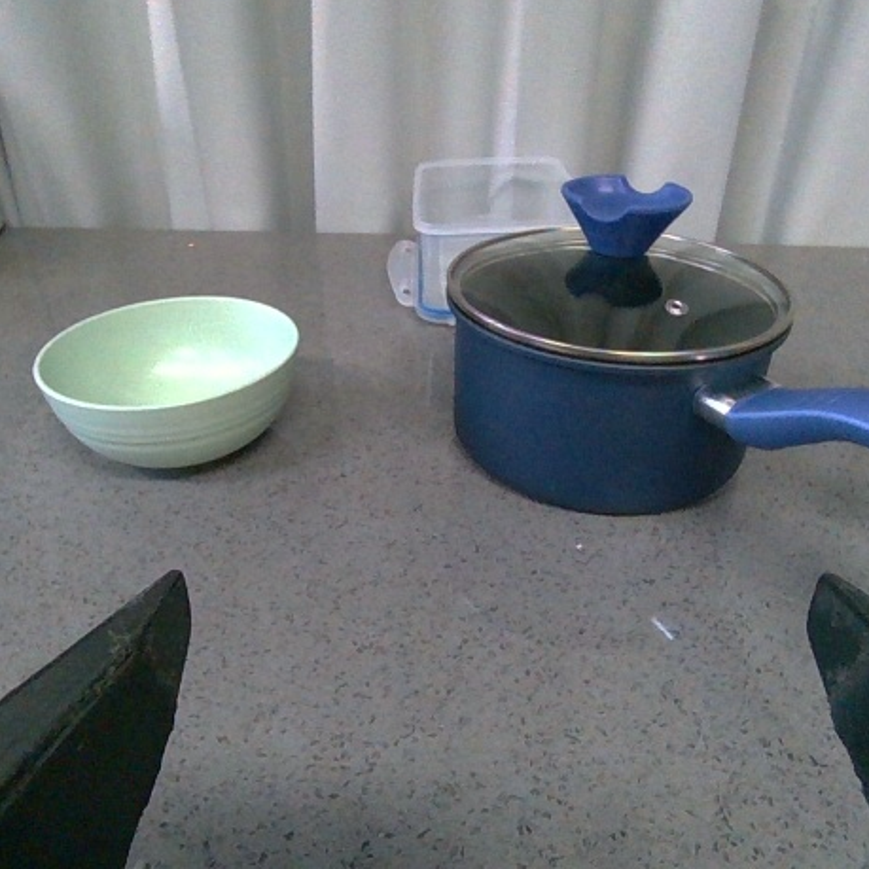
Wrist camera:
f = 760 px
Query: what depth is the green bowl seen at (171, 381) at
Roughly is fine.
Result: 18 in
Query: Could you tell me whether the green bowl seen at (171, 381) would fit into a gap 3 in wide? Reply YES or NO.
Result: NO
